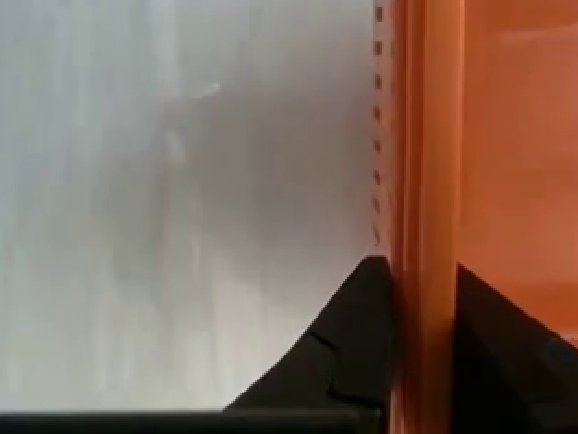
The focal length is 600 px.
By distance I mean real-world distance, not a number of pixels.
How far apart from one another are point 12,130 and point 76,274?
4.2cm

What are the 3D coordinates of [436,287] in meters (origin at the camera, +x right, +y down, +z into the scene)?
(0.019, 0.009, 0.077)

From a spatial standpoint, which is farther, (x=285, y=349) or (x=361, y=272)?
(x=285, y=349)

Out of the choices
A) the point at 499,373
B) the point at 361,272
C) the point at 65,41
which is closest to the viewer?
the point at 499,373

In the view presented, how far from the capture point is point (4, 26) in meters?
0.16

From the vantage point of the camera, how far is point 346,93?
166 mm

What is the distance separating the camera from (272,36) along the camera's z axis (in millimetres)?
164

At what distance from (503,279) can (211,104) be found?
94 millimetres

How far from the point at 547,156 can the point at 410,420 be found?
0.348ft

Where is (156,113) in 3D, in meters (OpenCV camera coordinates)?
(-0.035, -0.028, 0.167)

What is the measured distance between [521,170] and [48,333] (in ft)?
0.45

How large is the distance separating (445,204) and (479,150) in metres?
0.09

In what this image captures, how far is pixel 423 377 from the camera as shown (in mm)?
78

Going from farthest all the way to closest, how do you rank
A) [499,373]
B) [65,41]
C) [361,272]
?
[65,41] → [361,272] → [499,373]

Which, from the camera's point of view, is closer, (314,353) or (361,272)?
(314,353)

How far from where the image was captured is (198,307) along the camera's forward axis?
0.17 m

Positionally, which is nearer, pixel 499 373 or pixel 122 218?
pixel 499 373

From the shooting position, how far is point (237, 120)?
6.58 inches

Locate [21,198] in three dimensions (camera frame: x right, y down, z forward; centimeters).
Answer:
(-7.0, -0.5, 17.0)

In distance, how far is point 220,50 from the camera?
0.16 meters

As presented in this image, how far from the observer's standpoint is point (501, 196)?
6.30 inches

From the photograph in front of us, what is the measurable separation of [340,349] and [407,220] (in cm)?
2.0

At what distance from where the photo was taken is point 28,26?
0.16m
